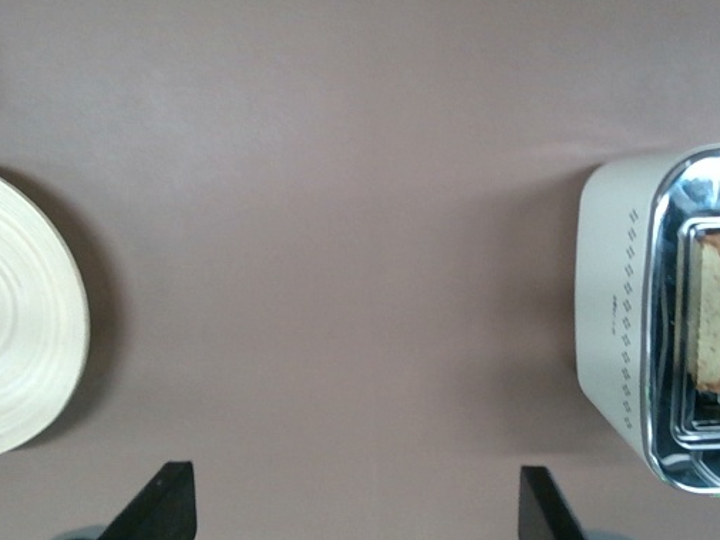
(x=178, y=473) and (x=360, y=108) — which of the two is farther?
(x=360, y=108)

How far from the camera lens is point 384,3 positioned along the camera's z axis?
51.0cm

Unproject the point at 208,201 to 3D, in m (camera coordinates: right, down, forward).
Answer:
(-0.146, -0.066, 0.549)

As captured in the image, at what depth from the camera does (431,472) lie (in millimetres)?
574

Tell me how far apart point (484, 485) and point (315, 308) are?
0.258 metres

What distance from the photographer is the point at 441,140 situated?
52.4 centimetres

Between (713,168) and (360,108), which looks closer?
(713,168)

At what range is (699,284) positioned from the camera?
35.1 centimetres

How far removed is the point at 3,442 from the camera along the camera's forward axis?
0.578m

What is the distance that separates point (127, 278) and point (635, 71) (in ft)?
1.750

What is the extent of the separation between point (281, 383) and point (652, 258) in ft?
1.217

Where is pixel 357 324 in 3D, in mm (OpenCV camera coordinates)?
(-2, 55, 556)

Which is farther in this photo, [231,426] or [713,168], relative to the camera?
[231,426]

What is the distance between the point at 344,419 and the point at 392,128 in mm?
297

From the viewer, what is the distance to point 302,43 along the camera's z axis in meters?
0.520

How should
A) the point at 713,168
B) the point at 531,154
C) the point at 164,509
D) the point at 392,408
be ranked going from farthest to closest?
the point at 392,408, the point at 531,154, the point at 713,168, the point at 164,509

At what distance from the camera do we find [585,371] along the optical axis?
0.504 m

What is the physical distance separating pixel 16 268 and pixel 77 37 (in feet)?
0.749

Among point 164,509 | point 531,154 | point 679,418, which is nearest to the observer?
point 164,509

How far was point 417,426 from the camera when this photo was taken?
56.7cm

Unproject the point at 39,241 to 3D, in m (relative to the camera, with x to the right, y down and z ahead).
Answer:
(-0.304, -0.027, 0.543)

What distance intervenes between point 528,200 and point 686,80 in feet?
0.608

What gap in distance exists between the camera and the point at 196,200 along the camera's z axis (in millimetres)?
550
